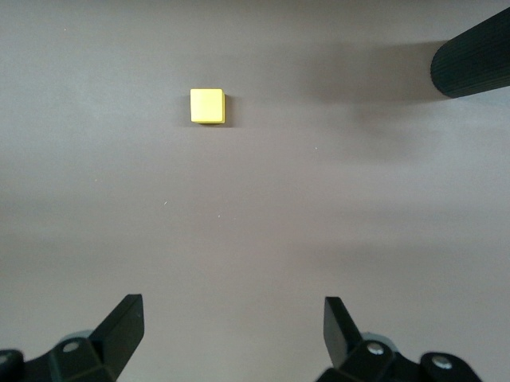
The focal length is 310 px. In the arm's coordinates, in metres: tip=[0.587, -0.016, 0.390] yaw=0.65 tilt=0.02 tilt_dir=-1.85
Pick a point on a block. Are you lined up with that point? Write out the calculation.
Block: at (207, 104)
Where the gripper would land: (252, 197)
Error right in the image ≈ -0.067 m
Error up in the image ≈ 0.155 m
Image right, in the arm's axes = (cos(yaw), sin(yaw)) = (cos(0.65), sin(0.65)) = (0.796, 0.605)
Image up, in the arm's axes = (-sin(yaw), cos(yaw)) = (-0.605, 0.796)
Move = error right × image right + error up × image up = -0.067 × (0.796, 0.605) + 0.155 × (-0.605, 0.796) = (-0.147, 0.083) m
New position = tip + move = (0.587, -0.016) + (-0.147, 0.083) = (0.440, 0.067) m
Distance to move = √((-0.147)² + 0.083²) = 0.169 m
Lined up (within 0.02 m)? 0.169 ≥ 0.02, so no
